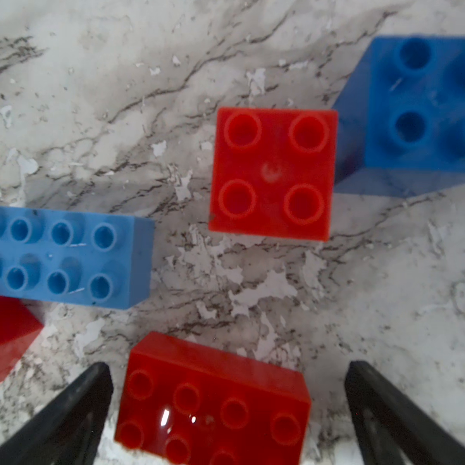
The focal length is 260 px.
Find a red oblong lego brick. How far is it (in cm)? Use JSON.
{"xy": [216, 407], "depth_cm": 8.5}
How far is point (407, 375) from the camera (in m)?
0.098
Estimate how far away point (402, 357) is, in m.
0.099
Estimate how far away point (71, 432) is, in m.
0.079
